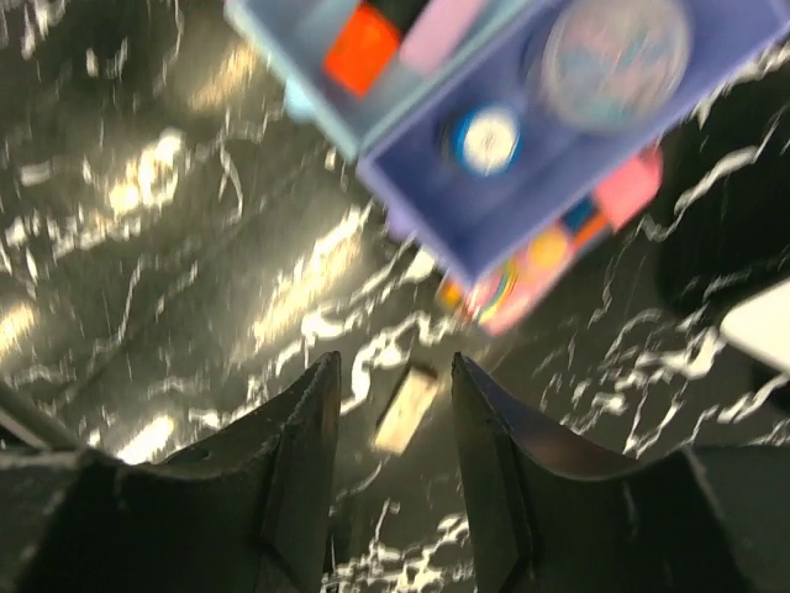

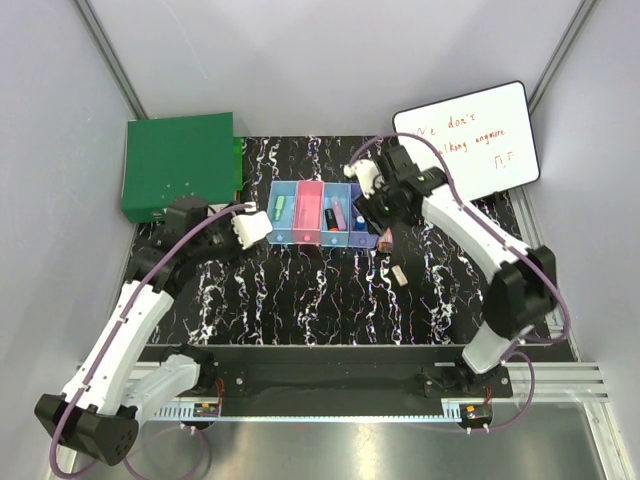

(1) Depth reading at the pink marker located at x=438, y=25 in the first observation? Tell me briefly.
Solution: Depth: 231 millimetres.
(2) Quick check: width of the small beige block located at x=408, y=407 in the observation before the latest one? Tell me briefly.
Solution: 24 millimetres wide.
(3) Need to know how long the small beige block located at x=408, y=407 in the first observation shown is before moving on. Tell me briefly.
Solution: Around 66 millimetres, longest side.
